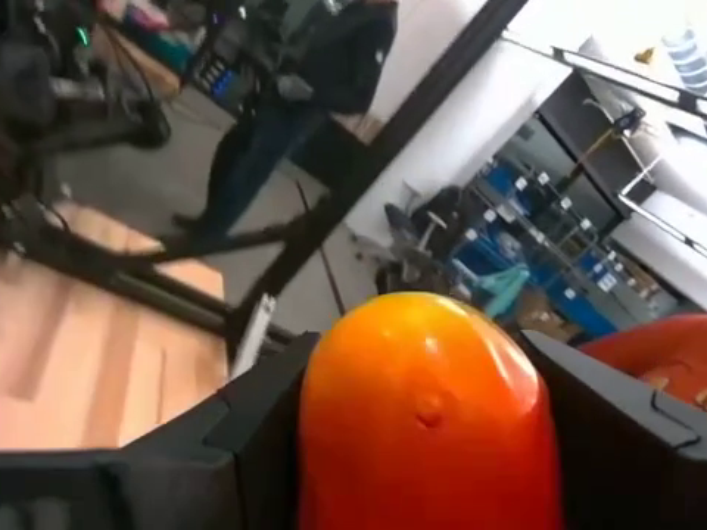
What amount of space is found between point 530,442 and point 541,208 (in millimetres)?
5094

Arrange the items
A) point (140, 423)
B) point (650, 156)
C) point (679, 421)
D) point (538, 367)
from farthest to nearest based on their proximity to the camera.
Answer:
point (650, 156) → point (140, 423) → point (538, 367) → point (679, 421)

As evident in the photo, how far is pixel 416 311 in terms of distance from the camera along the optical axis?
0.086 metres

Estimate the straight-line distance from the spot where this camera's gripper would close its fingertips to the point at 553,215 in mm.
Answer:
5120

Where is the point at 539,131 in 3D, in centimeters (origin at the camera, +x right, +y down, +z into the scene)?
(182.4, -130.2, 456.3)

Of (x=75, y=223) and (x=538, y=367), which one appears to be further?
(x=75, y=223)

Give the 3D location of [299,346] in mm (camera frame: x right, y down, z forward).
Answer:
(-11, 16, 97)

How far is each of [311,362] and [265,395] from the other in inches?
0.61

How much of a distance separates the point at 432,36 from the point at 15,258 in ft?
16.436

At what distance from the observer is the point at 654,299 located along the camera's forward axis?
4.631m

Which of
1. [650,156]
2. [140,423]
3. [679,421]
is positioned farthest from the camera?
[650,156]

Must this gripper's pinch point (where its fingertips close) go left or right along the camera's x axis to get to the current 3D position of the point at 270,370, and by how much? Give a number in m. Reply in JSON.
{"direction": "left", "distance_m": 0.031}

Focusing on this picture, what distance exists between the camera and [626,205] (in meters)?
4.758

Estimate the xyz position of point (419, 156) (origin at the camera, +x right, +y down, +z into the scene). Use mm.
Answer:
(634, -1037, 4561)

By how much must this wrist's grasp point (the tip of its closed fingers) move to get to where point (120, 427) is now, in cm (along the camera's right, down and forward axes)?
(-27.5, 16.1, 43.2)

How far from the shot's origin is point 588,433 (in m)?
0.074

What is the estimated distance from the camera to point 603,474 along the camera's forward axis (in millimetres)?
71

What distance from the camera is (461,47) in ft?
2.062

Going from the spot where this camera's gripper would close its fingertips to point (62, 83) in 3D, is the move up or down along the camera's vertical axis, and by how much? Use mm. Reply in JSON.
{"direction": "up", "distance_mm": 188}

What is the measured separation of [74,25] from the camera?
0.480 meters

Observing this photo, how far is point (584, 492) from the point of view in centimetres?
7.6

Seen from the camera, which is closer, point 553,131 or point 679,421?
point 679,421

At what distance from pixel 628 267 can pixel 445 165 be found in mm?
2159

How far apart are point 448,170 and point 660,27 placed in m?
1.997

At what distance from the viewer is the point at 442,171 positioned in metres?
4.581

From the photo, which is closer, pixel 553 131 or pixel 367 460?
pixel 367 460

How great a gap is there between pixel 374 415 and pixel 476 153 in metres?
4.729
